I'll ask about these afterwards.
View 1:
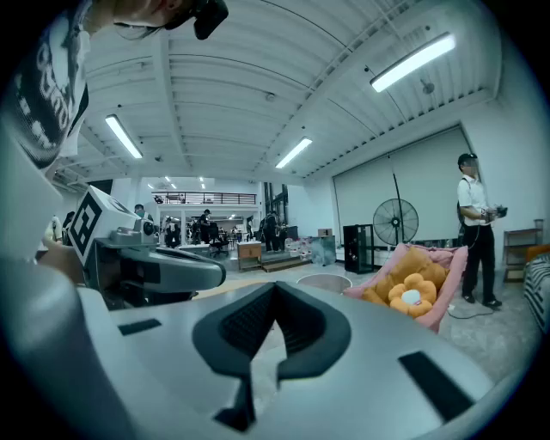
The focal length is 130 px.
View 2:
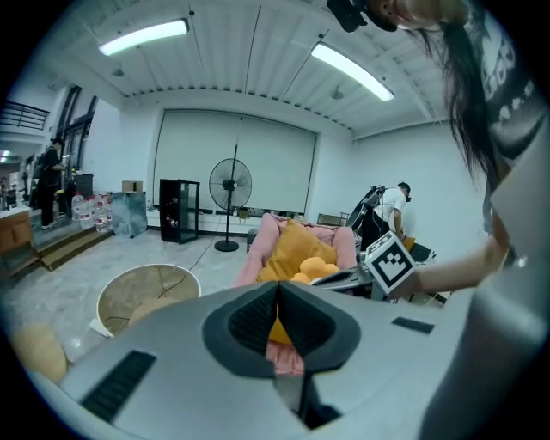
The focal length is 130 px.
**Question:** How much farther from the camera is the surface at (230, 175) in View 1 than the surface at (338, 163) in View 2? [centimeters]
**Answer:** 76 cm

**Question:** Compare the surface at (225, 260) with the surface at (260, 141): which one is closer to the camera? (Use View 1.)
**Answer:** the surface at (260, 141)

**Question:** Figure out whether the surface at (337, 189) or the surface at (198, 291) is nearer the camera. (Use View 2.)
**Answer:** the surface at (198, 291)

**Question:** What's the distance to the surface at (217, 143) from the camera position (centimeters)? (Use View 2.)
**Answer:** 227 cm

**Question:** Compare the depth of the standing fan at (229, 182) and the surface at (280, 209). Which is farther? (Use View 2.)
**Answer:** the surface at (280, 209)

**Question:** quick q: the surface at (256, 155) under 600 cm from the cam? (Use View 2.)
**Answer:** yes

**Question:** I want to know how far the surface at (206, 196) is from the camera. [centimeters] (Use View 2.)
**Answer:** 246 cm

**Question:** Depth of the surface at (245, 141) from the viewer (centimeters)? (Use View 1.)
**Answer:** 240 cm

